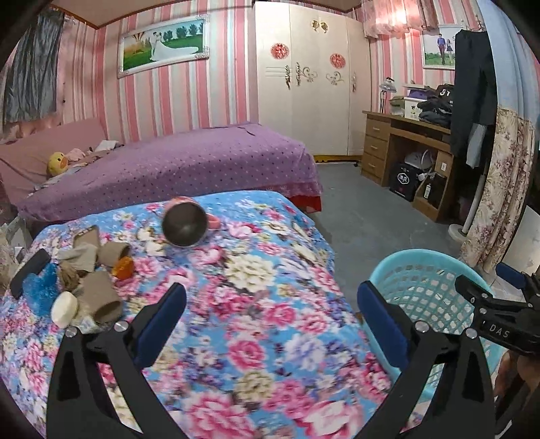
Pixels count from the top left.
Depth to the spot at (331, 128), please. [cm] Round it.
237

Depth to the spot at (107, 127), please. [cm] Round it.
208

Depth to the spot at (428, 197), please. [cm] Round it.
137

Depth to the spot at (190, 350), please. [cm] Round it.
17

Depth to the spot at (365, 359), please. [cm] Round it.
16

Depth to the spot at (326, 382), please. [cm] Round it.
14

